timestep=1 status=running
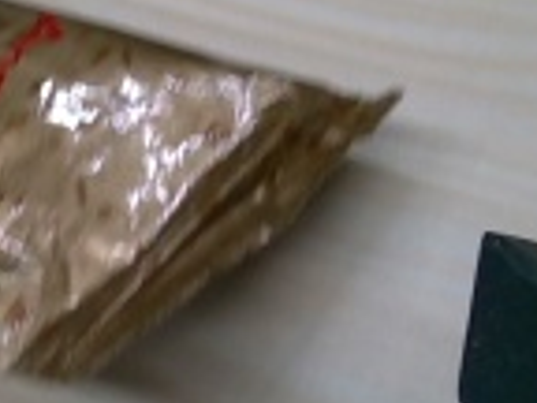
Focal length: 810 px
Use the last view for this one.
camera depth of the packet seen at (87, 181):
177 millimeters
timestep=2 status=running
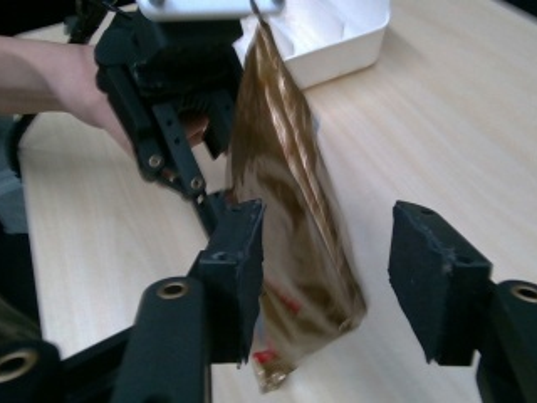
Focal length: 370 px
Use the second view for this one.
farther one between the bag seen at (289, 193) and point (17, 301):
point (17, 301)
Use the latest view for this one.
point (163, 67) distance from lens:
189 millimeters
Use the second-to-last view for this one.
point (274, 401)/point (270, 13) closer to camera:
point (274, 401)
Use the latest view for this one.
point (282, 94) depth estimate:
113 millimeters
